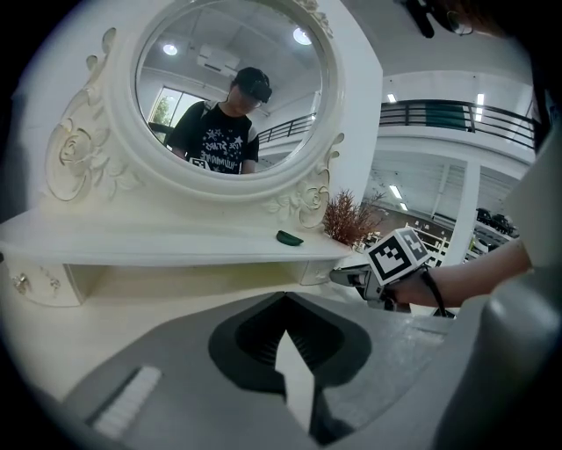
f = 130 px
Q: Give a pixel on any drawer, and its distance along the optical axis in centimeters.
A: (313,271), 27.8 centimetres
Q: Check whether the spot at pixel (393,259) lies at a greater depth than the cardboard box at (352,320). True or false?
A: Not in this picture.
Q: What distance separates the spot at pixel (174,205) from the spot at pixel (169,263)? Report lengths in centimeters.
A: About 11.5 centimetres.
